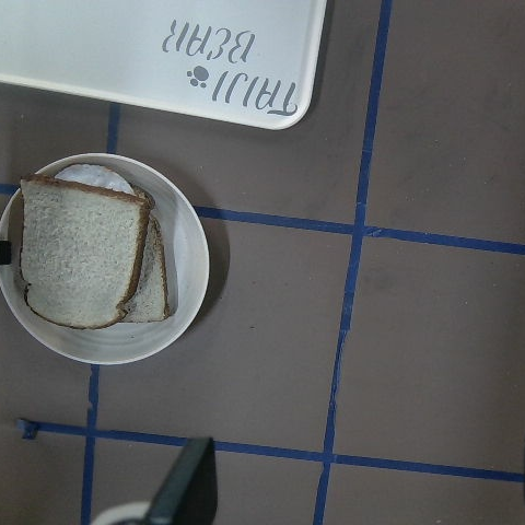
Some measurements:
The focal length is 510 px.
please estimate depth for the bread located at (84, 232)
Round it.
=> 45 centimetres
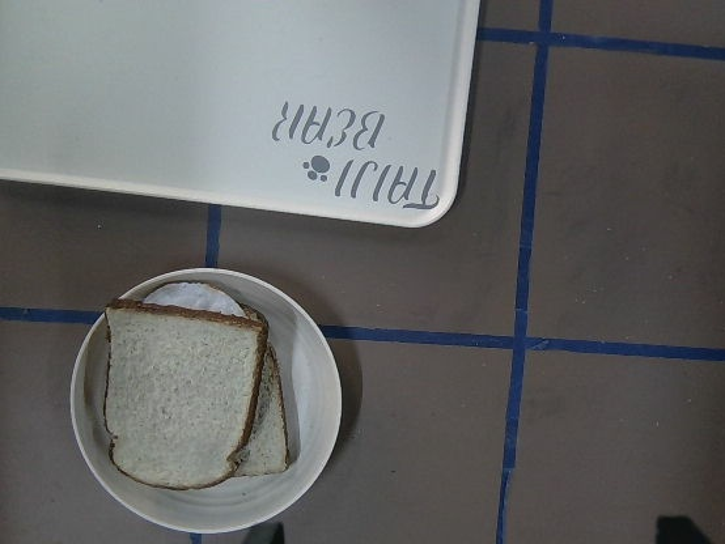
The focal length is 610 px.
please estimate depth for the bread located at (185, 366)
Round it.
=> 44 centimetres
